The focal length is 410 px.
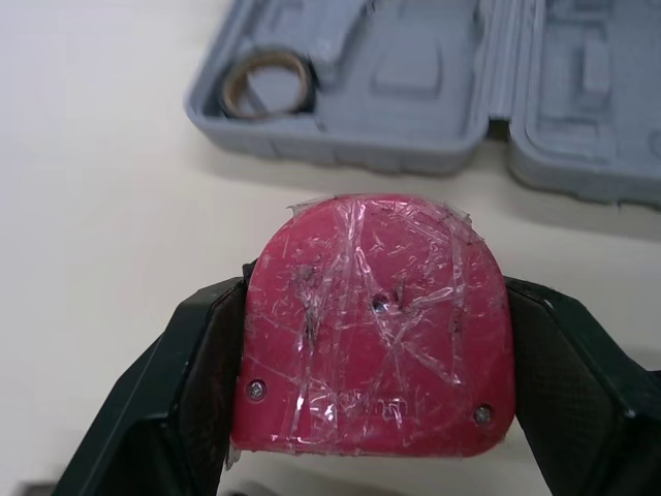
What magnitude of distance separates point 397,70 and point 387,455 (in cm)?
15.1

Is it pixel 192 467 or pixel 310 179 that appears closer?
pixel 192 467

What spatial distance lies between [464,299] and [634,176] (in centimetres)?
8.2

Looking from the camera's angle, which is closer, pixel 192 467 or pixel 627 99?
pixel 192 467

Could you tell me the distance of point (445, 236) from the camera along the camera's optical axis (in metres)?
0.090

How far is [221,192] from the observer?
16.8 centimetres

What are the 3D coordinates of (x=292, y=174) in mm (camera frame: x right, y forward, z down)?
(-17, 167, -31)

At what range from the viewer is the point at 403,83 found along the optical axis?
0.555 ft

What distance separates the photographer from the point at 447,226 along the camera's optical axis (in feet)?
0.300

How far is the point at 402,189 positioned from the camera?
157 millimetres

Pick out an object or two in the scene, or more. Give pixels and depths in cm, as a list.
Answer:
- red tape measure (378, 310): 8.4 cm

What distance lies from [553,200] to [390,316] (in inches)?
3.85

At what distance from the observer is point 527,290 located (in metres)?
0.086

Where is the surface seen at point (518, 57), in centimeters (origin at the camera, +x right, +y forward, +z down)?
(6.8, 14.8, -7.1)

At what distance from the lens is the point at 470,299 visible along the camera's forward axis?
0.084 meters

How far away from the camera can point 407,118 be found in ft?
0.539

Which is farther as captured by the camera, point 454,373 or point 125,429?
point 454,373

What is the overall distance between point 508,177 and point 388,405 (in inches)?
4.33
